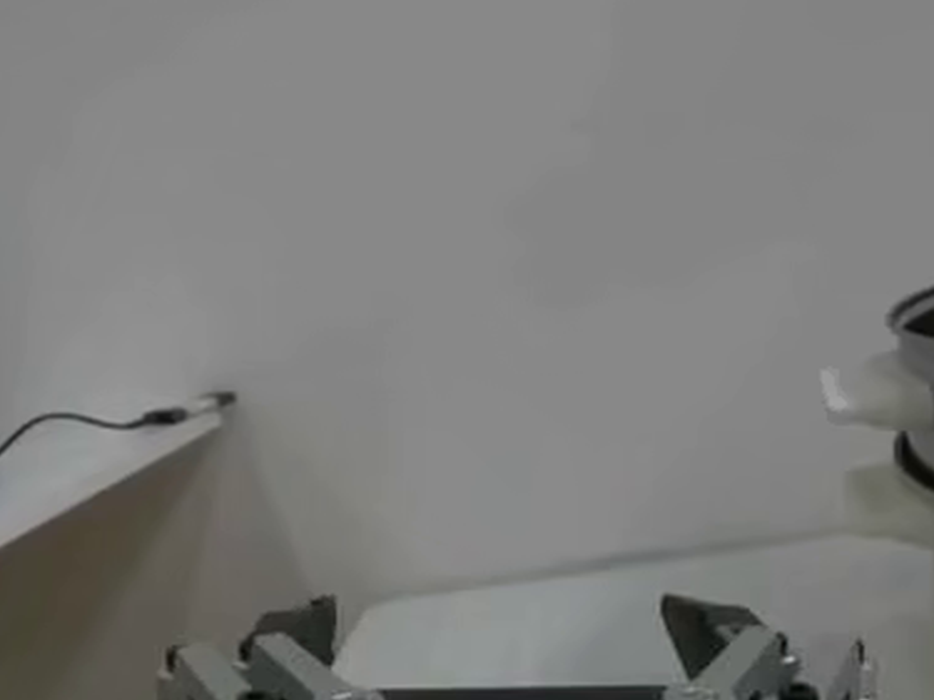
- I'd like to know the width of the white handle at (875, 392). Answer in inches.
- 1.9 in
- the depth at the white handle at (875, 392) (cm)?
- 39.0 cm
